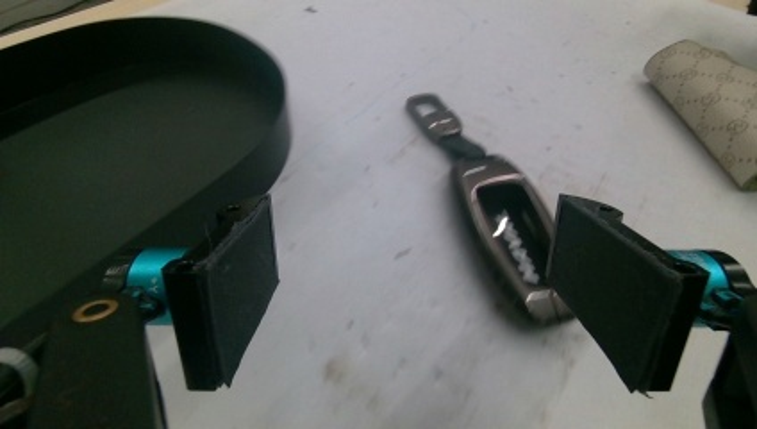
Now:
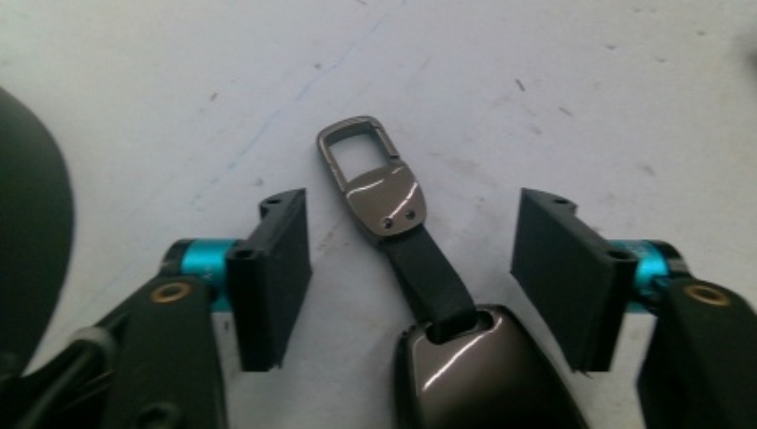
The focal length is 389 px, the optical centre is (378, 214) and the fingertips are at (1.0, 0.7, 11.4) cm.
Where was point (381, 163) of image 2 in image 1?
[438, 115]
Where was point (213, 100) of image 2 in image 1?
[351, 85]
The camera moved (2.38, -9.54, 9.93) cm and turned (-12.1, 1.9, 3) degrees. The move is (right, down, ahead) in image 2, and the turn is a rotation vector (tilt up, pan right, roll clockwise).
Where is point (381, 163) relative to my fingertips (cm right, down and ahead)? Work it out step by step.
Same point in image 1: (438, 115)
Lens distortion: small
Corrected for the turn = (438, 115) rotated by (12.1, -1.9, -3) degrees = (421, 19)
Parallax in y = 19 - 163 = -144 px
Pixels from centre = 19 - 214 = -195 px
Depth = (focal length × move down - pixels from centre × move ahead) / parallax = (389 × (-9.54) - (-195) × 9.93) / (-144) = (-3711.06 - (-1936.35)) / (-144) = -1774.71 / (-144) = 12.3 cm
Right of the camera = (x - centre x) × depth / focal length = (381 - 378) × 12.3 / 389 = 0.1 cm
Down from the camera = (y - centre y) × depth / focal length = (163 - 214) × 12.3 / 389 = -1.6 cm
From the fingertips = (right, down, depth) - fingertips = (0.1, -1.6, 12.3) - (1.0, 0.7, 11.4) = (-0.9, -2.3, 0.9) cm
Between the fingers? no
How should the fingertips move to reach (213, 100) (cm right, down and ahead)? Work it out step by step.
Same point in image 1: (351, 85)
Lens distortion: small
Corrected for the turn = (351, 85) rotated by (12.1, -1.9, -3) degrees = (325, -13)
Parallax in y = -13 - 100 = -113 px
Pixels from centre = -13 - 214 = -227 px
Depth = (focal length × move down - pixels from centre × move ahead) / parallax = (389 × (-9.54) - (-227) × 9.93) / (-113) = (-3711.06 - (-2254.11)) / (-113) = -1456.95 / (-113) = 12.9 cm
Right of the camera = (x - centre x) × depth / focal length = (213 - 378) × 12.9 / 389 = -5.5 cm
Down from the camera = (y - centre y) × depth / focal length = (100 - 214) × 12.9 / 389 = -3.8 cm
From the fingertips = (right, down, depth) - fingertips = (-5.5, -3.8, 12.9) - (1.0, 0.7, 11.4) = (-6.5, -4.5, 1.5) cm
Between the fingers? no
